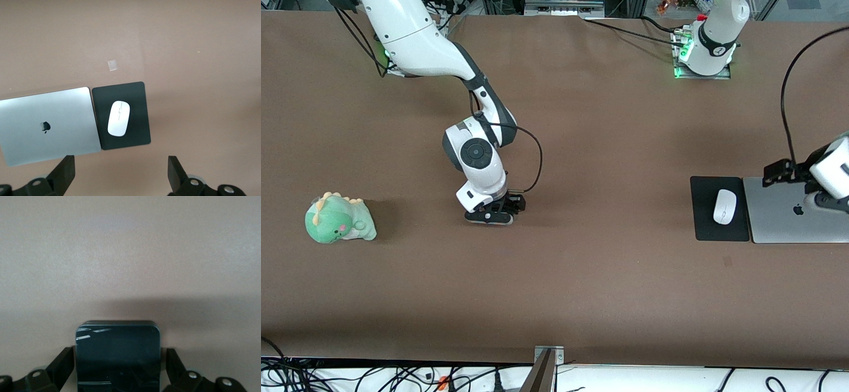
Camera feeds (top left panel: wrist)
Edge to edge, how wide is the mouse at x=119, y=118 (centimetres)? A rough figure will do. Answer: I'd estimate 6 cm.
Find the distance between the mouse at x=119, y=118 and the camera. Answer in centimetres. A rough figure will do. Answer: Roughly 48 cm.
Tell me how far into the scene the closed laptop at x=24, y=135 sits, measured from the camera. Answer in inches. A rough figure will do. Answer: Around 19 in.
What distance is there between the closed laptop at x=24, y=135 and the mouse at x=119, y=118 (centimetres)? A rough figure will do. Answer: Looks like 30 cm.
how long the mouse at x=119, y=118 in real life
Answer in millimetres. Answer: Approximately 114 mm.
